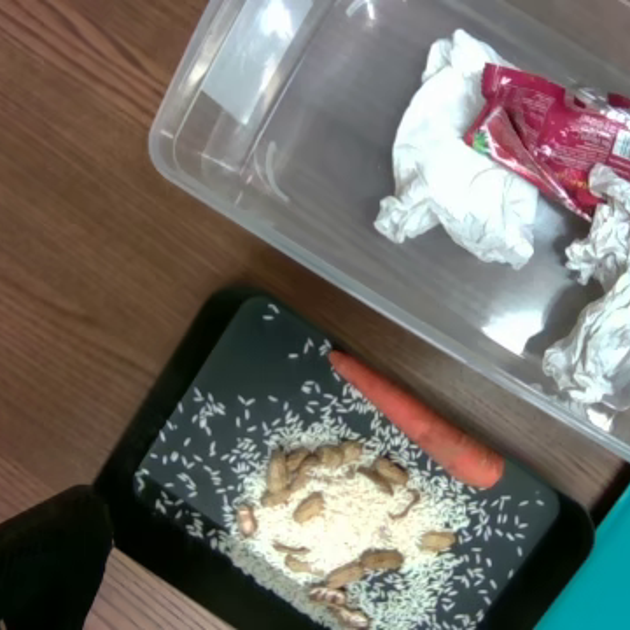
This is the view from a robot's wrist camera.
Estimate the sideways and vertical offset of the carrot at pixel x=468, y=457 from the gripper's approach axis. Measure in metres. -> 0.053m right, 0.155m down.
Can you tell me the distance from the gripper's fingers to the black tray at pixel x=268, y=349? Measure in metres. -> Around 0.287m.
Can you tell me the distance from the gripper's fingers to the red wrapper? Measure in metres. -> Around 0.268m.
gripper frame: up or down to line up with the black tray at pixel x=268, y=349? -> Down.
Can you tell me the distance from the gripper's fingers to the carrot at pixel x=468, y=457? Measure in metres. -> Around 0.259m.
